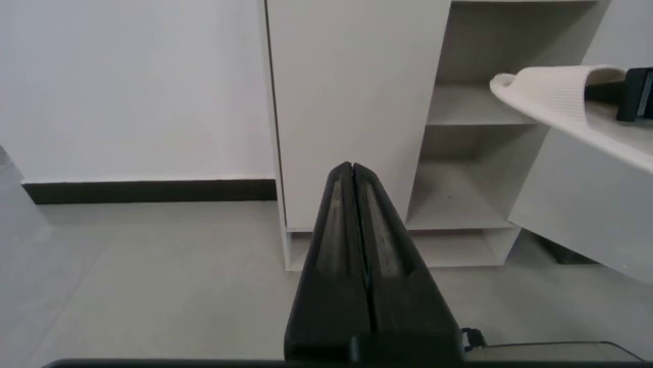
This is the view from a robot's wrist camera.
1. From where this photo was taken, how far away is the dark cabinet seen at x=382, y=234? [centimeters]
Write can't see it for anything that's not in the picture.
can't see it
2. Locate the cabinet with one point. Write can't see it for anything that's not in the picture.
x=356, y=112
